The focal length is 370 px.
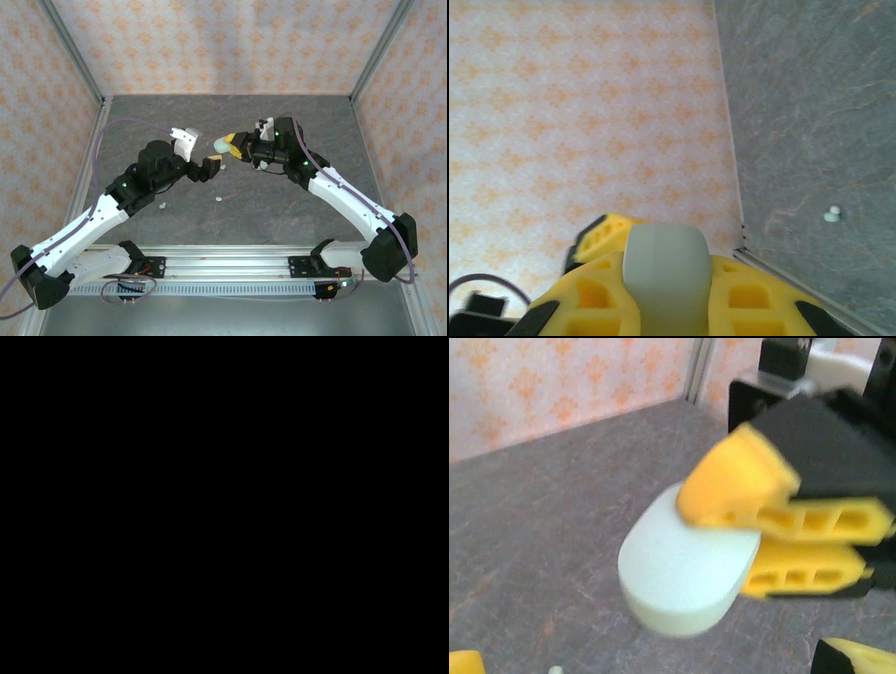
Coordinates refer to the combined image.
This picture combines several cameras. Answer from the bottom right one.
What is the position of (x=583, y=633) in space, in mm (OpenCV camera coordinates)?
(-101, 145, 404)

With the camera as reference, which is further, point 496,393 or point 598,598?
point 496,393

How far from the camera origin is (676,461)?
691 mm

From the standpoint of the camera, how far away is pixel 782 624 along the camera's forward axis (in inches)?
18.60

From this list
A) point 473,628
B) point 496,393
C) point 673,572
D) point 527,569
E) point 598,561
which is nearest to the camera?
point 673,572

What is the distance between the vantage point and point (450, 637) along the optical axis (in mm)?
366

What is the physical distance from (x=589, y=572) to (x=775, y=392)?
0.351 m

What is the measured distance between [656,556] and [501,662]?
0.331 metres

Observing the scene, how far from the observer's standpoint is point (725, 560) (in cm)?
11.7

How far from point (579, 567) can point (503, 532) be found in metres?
0.120

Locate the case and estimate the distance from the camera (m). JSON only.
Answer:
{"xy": [686, 570], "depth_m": 0.115}

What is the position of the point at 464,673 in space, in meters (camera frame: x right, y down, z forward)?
(-0.048, 0.039, 0.079)

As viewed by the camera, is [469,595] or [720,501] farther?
[469,595]

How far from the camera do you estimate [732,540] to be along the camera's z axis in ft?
0.400

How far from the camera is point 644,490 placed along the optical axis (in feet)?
2.006

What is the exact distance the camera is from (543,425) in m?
0.672

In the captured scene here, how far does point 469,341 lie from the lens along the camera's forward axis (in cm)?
50.3

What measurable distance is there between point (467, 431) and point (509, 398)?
0.087m
